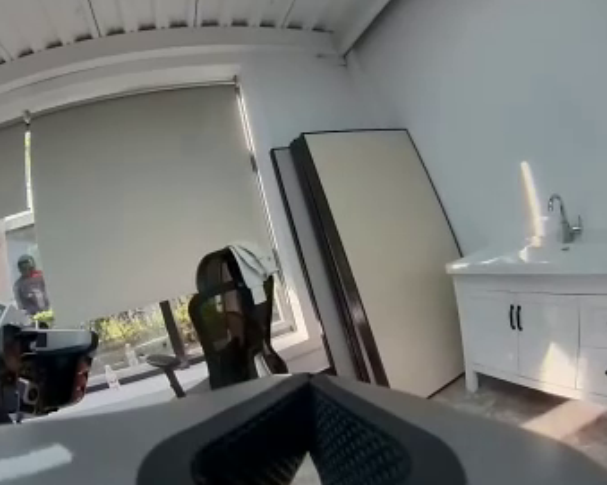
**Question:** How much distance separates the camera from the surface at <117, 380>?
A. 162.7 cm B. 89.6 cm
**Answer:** A

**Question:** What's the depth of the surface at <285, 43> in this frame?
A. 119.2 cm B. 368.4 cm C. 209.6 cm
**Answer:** C

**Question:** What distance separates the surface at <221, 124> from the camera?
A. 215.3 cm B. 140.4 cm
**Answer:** A

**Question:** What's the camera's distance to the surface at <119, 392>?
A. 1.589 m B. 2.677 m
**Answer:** A

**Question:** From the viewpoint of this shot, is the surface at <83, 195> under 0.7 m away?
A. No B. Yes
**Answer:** A

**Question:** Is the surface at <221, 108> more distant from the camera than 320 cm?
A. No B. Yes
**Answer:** A

